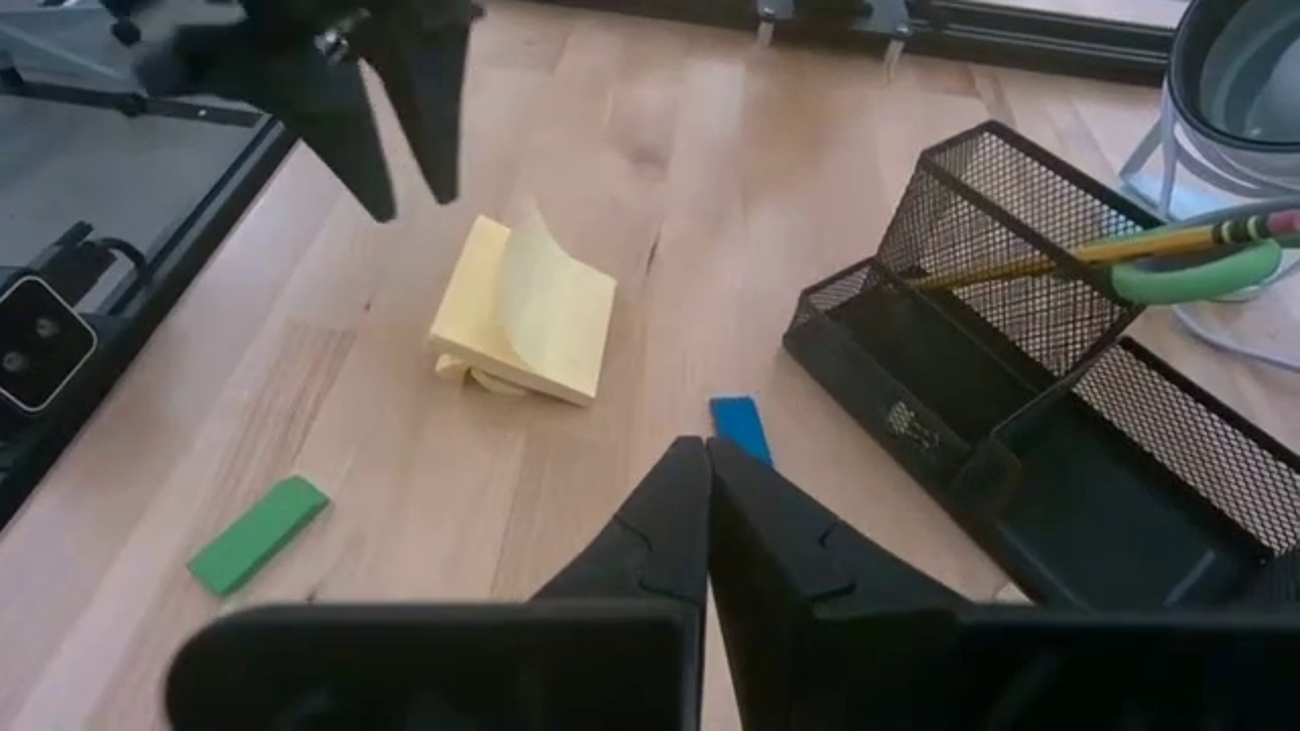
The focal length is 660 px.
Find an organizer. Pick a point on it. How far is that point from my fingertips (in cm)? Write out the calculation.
Where the fingertips would meet: pixel (712, 473), depth ~ 10.9 cm
Organizer: pixel (1108, 478), depth ~ 30.8 cm
Forward = object depth - fingertip depth = 30.8 - 10.9 = 19.9 cm
Right of the fingertips ~ 20.6 cm
Down from the fingertips ~ 3.7 cm
Distance = sqrt(forward**2 + right**2 + down**2) = sqrt(19.9**2 + 20.6**2 + 3.7**2) = 28.9 cm
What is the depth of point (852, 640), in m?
0.048
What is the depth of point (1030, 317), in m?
0.290
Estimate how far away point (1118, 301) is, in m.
0.247
